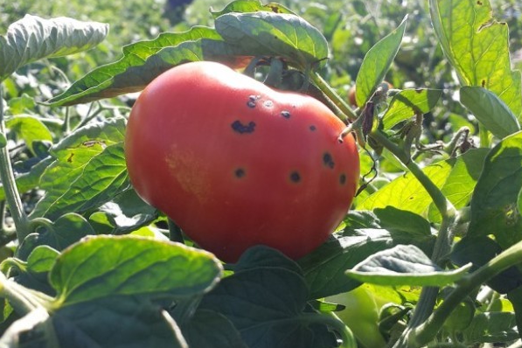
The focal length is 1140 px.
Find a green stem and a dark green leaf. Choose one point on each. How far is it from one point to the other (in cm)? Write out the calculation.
Green stem: at (5, 163), depth ≈ 44.5 cm
Dark green leaf: at (146, 65), depth ≈ 42.7 cm
Offset across the image ≈ 6.7 cm
Depth offset = 44.5 - 42.7 = 1.8 cm
Straight-line distance = √(offset across the image² + depth offset²) = √(6.7² + 1.8²) = 6.9 cm
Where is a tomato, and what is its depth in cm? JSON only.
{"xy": [240, 160], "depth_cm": 37.3}
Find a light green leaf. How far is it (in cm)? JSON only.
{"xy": [132, 270], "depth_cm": 31.8}
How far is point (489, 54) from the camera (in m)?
0.44
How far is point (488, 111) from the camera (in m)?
0.42
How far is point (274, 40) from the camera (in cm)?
41.3
